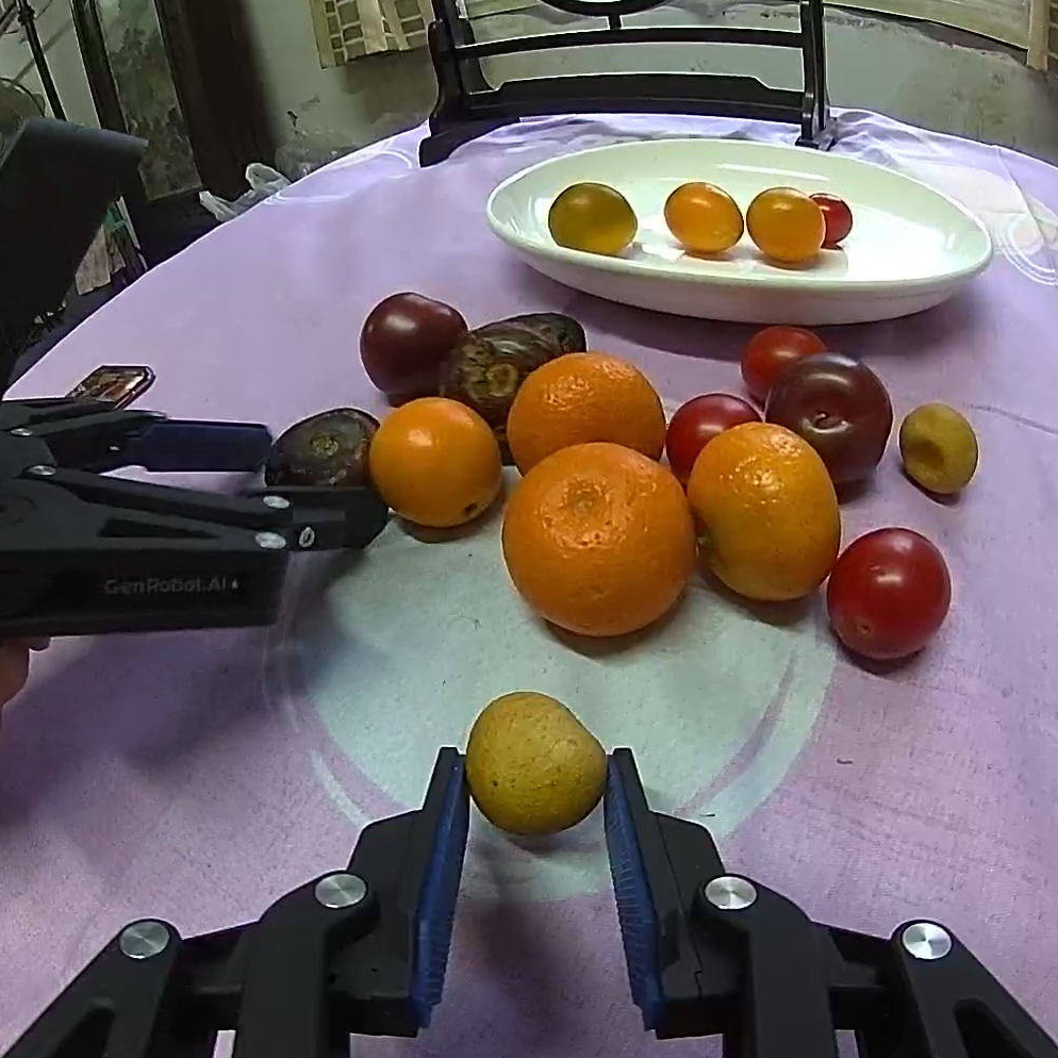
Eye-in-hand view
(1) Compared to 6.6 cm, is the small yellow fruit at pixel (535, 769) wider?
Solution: nope
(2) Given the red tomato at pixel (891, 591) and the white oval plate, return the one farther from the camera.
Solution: the white oval plate
